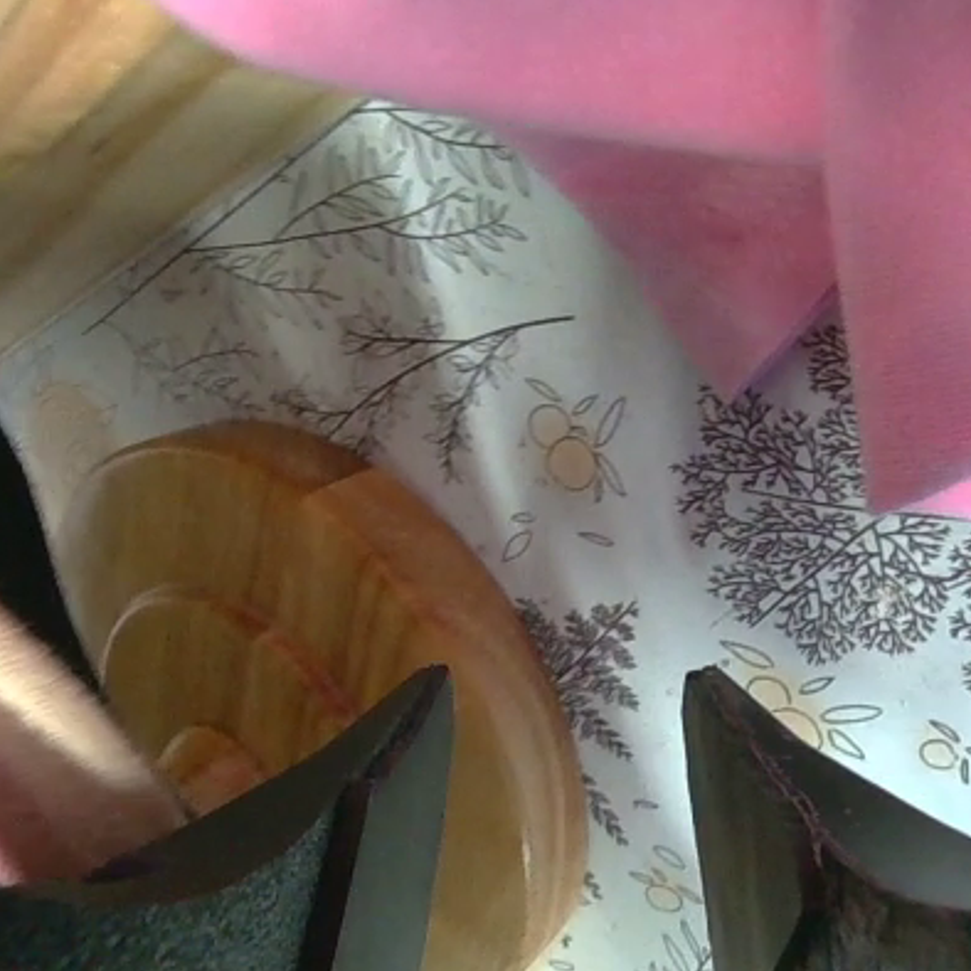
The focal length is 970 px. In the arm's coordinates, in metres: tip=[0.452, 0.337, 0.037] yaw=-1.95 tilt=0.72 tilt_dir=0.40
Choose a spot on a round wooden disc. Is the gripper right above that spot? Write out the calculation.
Round wooden disc: pixel (260, 585)
Going straight down, the gripper lands at: (656, 625)
Gap right in the picture ≈ -0.076 m
Gap up in the picture ≈ 0.000 m
Picture right, in the arm's axes = (cos(yaw), sin(yaw)) = (cos(-1.95), sin(-1.95)) = (-0.370, -0.929)
Picture up, in the arm's axes = (-sin(yaw), cos(yaw)) = (0.929, -0.370)
Move = gap right × picture right + gap up × picture up = -0.076 × (-0.370, -0.929) + 0.000 × (0.929, -0.370) = (0.028, 0.071) m
Target = tip + move = (0.452, 0.337) + (0.028, 0.071) = (0.480, 0.408) m
Length of the move = √(0.028² + 0.071²) = 0.076 m
Lined up (within 0.02 m)? 0.076 ≥ 0.02, so no
